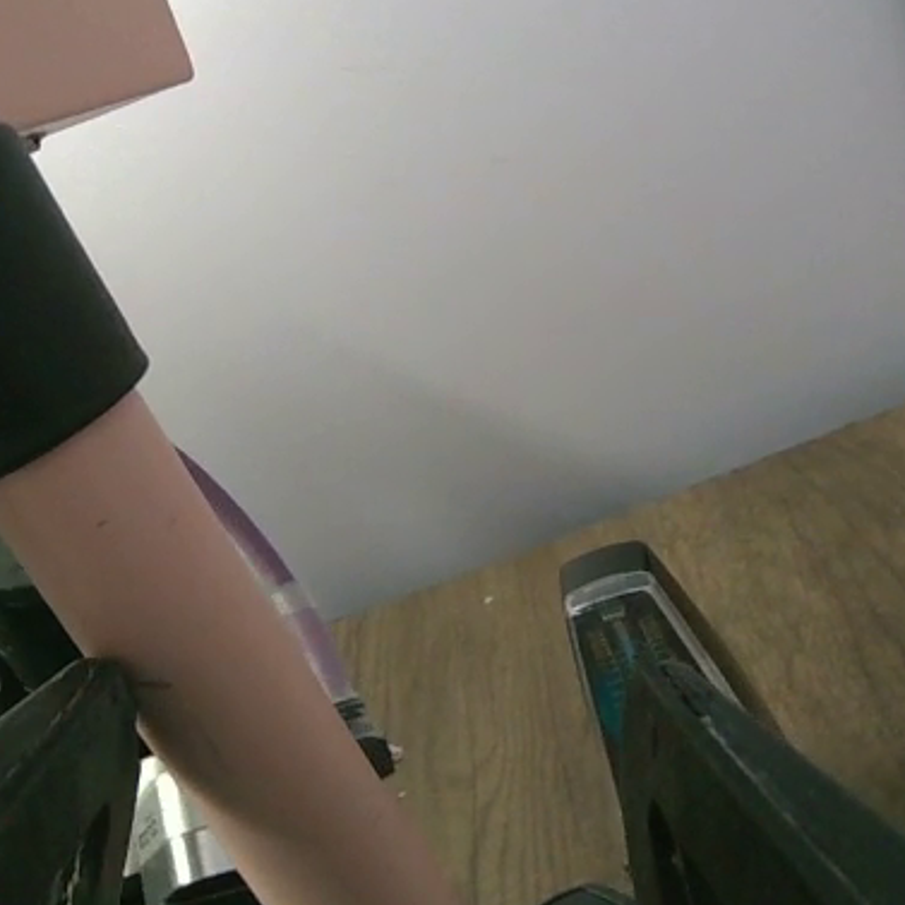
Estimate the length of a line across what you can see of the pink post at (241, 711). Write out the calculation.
Actual span ≈ 1.9 cm
Endpoints: (164, 761), (308, 669)
Span in the image = √((308 - 164)² + (761 - 669)²) = 171 px
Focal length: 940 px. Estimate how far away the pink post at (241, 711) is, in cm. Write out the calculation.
Distance from the camera = focal length · actual span / span in the image = 940 · 1.9 / 171 = 10.4 cm
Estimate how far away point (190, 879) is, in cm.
23.9
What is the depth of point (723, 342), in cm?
78.8
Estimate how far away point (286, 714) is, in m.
0.107
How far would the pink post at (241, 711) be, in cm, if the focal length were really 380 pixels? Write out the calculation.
Distance from the camera = focal length · actual span / span in the image = 380 · 1.9 / 171 = 4.2 cm
